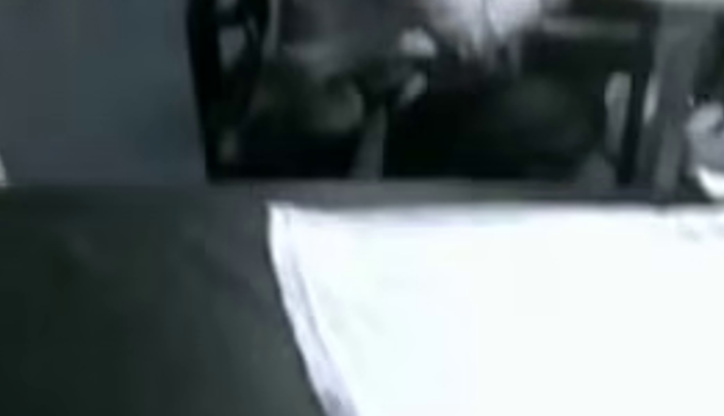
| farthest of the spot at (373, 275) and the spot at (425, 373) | The spot at (373, 275). |
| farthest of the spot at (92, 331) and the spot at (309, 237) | The spot at (309, 237). |
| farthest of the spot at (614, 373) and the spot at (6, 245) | The spot at (6, 245). |
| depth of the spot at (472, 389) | 44 centimeters. |
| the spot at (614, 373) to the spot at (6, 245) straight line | 37 centimeters. |
